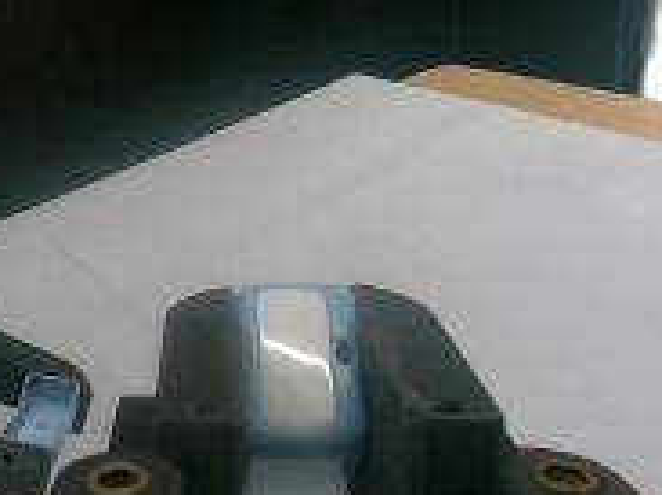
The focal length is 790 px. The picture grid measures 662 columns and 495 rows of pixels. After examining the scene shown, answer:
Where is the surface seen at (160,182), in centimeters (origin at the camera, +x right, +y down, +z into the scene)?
(-11.3, -4.3, 51.6)

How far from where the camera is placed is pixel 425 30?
4.698ft

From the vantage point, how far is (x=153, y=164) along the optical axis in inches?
21.46

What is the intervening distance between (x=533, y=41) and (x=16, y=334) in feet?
3.94

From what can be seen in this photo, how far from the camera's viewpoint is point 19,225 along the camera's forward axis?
0.49 meters

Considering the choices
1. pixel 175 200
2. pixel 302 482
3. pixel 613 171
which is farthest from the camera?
pixel 175 200

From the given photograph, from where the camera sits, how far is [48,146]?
1.19m

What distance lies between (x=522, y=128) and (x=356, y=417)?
17.73 inches

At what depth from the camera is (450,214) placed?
431mm

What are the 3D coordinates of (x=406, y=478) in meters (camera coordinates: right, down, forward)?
(0.007, 0.022, 0.076)

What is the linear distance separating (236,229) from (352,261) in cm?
8.0

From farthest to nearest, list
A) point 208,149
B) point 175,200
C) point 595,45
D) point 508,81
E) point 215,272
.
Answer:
point 595,45 > point 508,81 > point 208,149 > point 175,200 > point 215,272

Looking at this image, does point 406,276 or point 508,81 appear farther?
point 508,81

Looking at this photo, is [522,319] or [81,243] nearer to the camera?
[522,319]

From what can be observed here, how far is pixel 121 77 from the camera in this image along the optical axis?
48.10 inches

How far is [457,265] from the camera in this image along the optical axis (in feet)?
1.26

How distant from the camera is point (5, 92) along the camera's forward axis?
3.713ft

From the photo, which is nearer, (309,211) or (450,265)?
(450,265)

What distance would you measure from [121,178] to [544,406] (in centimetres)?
34.2

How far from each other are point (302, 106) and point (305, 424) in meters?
0.53

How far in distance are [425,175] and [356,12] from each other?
99.2 centimetres

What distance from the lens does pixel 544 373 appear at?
0.31 m

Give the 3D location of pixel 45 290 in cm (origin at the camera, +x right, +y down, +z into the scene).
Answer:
(-15.6, 2.3, 41.3)
